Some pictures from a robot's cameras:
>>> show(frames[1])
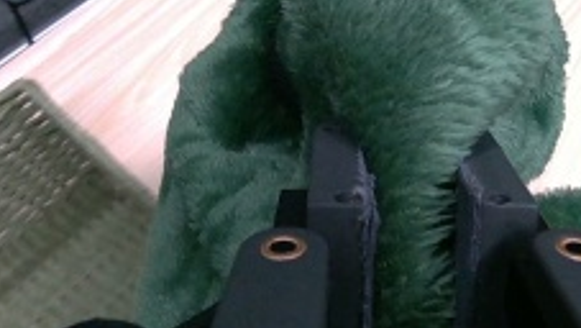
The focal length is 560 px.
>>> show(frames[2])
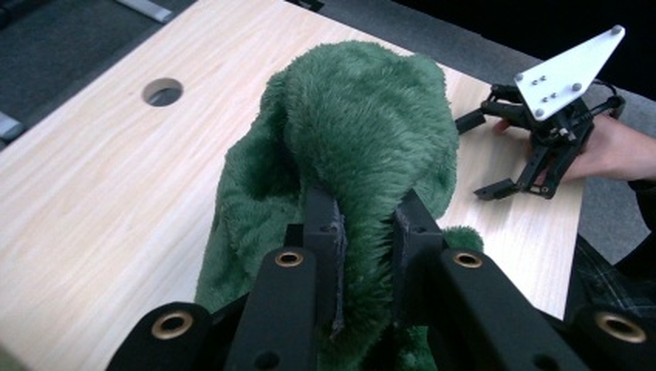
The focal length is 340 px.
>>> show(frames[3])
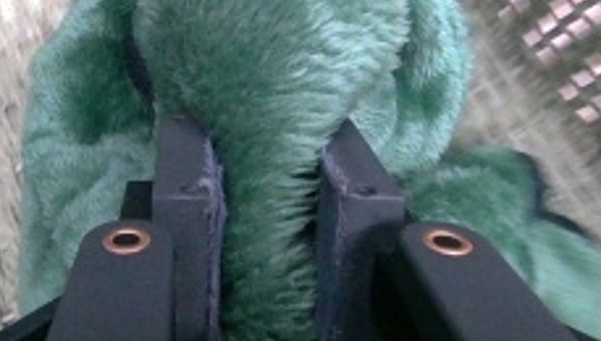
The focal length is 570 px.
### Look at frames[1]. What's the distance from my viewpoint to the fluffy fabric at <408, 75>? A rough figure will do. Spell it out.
nine centimetres

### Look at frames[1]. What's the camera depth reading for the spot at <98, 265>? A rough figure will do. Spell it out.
forty centimetres

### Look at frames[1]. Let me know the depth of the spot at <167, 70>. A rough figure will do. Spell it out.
forty-eight centimetres

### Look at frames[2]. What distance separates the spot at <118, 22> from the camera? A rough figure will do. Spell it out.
one hundred forty-six centimetres

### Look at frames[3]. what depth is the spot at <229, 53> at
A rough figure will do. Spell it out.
nine centimetres

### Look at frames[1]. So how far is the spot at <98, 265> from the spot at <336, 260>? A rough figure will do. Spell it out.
thirty-five centimetres

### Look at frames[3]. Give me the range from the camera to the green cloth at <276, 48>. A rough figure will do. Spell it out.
nine centimetres

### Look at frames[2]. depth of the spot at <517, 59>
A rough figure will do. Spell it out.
one hundred thirty-three centimetres

